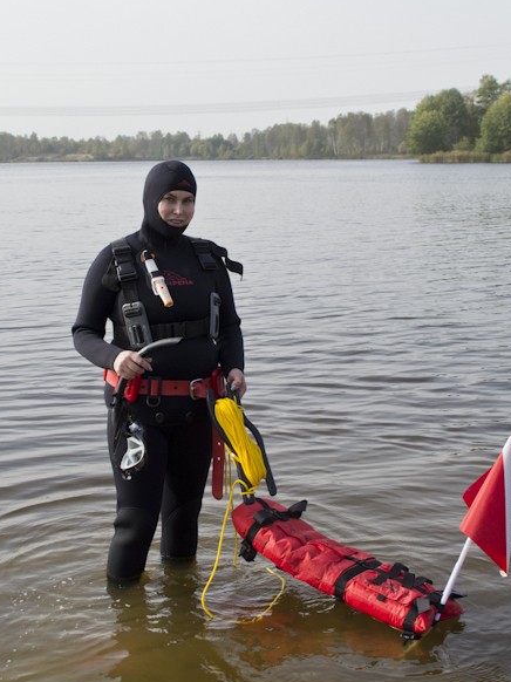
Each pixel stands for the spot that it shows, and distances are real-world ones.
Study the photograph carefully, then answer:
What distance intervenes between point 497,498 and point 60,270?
16121 millimetres

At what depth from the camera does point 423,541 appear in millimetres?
5910

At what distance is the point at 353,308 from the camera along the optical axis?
14554mm

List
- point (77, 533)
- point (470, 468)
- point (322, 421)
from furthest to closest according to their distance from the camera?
point (322, 421), point (470, 468), point (77, 533)

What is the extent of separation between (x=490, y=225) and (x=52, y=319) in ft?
62.1

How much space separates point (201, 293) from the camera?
15.7 feet

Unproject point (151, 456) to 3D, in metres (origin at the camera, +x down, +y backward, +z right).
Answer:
(0.57, -4.74, -0.51)

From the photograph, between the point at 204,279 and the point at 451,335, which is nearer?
the point at 204,279

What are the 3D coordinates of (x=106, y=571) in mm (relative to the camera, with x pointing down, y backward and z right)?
(1301, -5493, -846)

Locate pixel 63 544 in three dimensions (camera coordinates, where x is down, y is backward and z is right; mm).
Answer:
(1242, -5919, -1172)

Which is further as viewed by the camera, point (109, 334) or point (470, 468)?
point (109, 334)

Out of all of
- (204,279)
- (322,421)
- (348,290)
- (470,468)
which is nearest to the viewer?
(204,279)

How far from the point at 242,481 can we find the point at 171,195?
4.97 ft

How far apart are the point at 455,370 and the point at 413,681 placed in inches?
246

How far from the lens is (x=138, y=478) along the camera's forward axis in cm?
473

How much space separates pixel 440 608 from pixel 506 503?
599 mm

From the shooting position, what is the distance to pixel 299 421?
854 cm

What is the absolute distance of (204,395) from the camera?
477cm

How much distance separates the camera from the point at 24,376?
10264mm

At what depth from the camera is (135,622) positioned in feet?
16.1

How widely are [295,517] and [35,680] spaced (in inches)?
60.6

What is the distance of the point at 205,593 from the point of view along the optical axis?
5.23 metres

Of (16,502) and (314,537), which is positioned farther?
(16,502)
